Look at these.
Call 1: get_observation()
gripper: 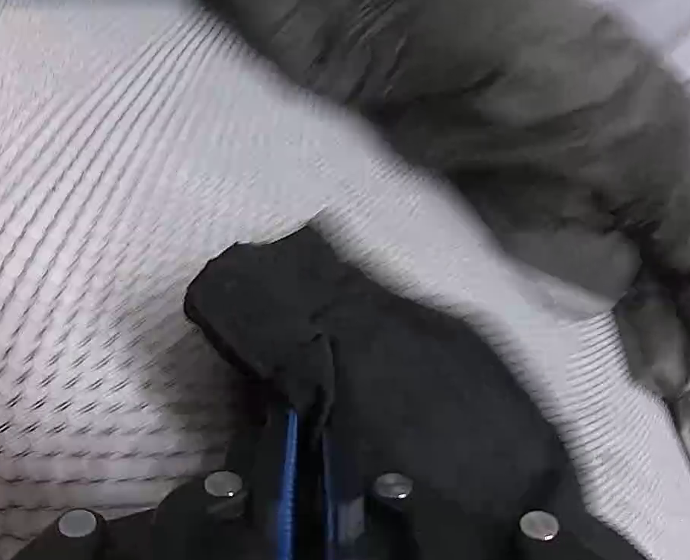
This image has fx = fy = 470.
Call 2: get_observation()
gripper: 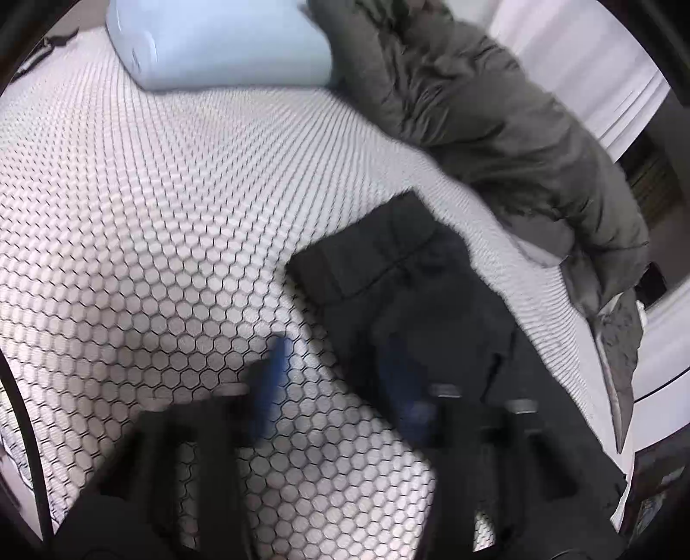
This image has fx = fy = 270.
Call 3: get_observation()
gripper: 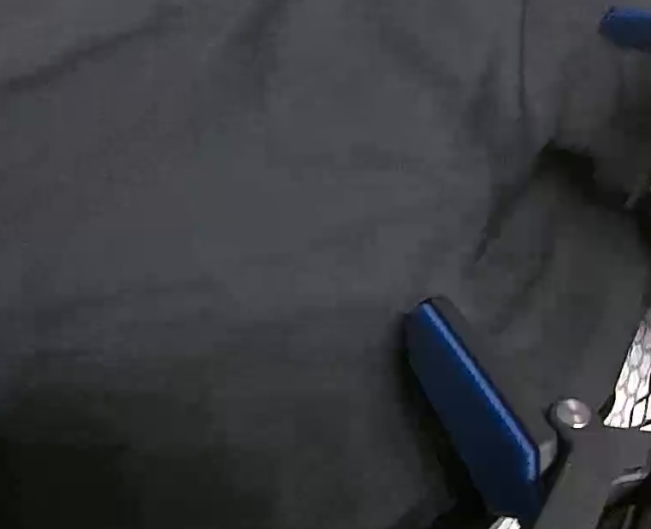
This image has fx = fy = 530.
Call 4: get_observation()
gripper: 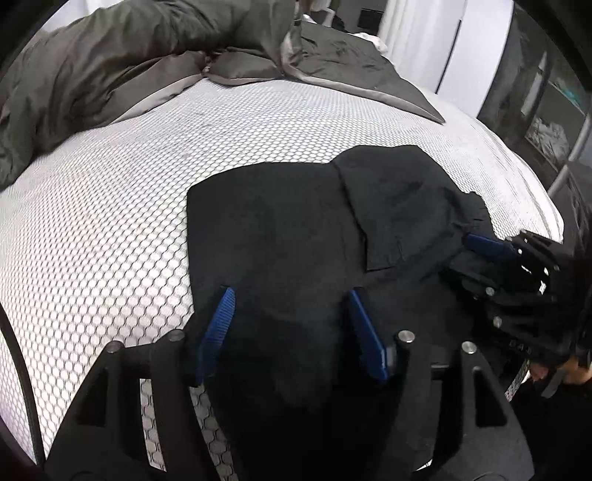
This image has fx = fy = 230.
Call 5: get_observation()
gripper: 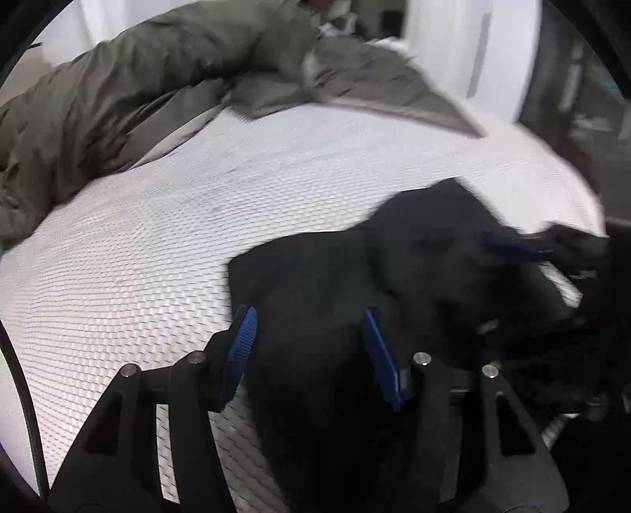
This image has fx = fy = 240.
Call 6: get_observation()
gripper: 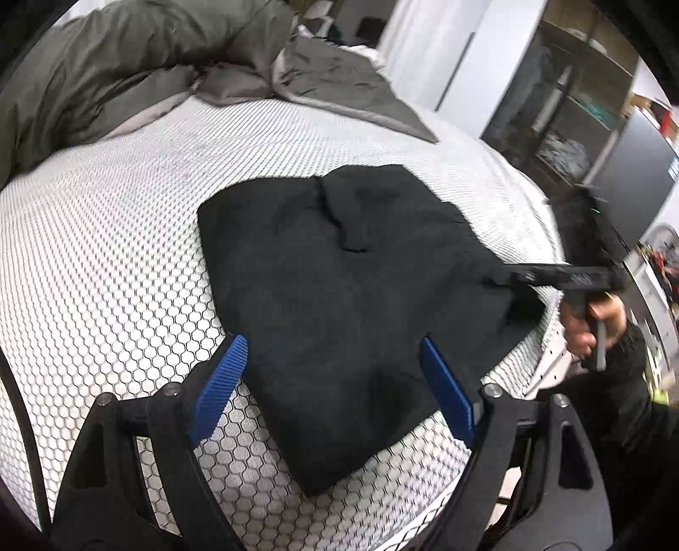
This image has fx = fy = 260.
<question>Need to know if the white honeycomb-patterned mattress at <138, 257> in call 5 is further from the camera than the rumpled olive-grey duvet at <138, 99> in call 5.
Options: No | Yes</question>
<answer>No</answer>
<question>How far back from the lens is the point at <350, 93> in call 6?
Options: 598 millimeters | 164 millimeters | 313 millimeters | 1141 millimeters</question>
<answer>598 millimeters</answer>
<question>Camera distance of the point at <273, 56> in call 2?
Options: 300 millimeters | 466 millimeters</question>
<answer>300 millimeters</answer>
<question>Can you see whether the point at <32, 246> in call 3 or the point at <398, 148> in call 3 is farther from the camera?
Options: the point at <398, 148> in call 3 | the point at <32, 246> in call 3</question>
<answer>the point at <398, 148> in call 3</answer>
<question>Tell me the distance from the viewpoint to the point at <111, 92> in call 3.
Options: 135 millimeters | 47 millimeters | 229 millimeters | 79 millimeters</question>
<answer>135 millimeters</answer>
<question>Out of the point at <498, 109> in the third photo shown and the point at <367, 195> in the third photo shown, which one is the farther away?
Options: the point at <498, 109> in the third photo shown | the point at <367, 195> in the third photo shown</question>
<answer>the point at <498, 109> in the third photo shown</answer>
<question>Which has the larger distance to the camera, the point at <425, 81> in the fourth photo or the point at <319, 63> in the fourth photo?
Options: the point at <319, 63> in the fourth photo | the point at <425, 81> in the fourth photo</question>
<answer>the point at <425, 81> in the fourth photo</answer>
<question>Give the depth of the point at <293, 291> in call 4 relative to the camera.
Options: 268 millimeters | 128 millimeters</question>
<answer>128 millimeters</answer>
